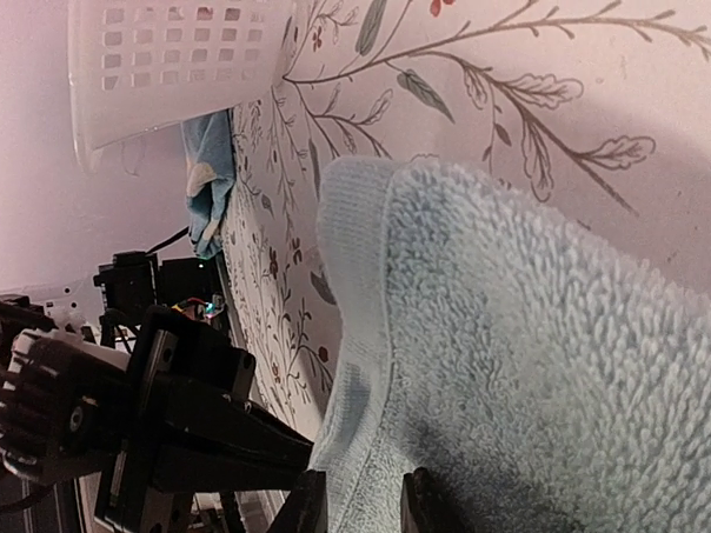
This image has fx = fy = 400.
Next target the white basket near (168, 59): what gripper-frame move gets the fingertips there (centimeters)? 8.8 centimeters to the left, 11.4 centimeters up, 11.7 centimeters forward
